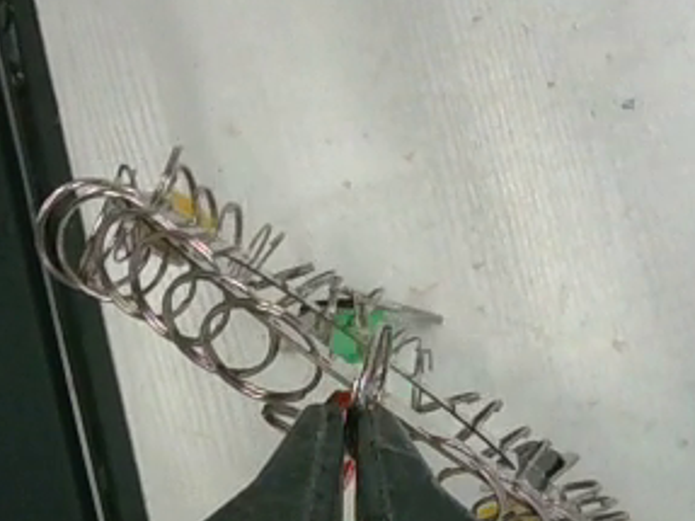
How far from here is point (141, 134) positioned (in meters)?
0.391

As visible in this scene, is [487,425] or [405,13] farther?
[405,13]

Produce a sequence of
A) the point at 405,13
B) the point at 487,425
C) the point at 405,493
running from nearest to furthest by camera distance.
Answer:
the point at 405,493, the point at 487,425, the point at 405,13

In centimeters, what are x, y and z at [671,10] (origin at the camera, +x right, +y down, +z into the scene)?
(12.8, -9.8, 37.7)

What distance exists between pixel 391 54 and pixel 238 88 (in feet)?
0.206

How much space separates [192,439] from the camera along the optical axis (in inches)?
14.67

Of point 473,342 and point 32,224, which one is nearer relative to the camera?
point 473,342

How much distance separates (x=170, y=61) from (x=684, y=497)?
26.5 centimetres

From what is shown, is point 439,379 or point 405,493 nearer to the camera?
point 405,493

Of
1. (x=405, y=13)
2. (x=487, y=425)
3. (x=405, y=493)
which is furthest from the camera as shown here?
(x=405, y=13)

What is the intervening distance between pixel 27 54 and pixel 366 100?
14.3cm

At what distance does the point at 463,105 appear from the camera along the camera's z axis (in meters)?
0.379

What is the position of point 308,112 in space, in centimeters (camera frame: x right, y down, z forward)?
(-1.5, -5.9, 38.5)

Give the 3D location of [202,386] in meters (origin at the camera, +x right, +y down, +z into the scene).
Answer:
(-0.057, 0.050, 0.375)

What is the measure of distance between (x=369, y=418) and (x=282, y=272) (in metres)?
0.236

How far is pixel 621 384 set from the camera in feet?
1.179

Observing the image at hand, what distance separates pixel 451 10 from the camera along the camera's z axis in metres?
0.385

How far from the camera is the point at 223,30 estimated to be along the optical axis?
393mm

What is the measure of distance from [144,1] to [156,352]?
0.144 metres

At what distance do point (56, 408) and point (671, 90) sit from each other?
27.3 centimetres

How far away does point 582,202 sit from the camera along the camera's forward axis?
37.0 cm

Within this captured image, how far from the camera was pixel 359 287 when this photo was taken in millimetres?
374

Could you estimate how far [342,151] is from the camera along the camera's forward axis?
38.1 cm
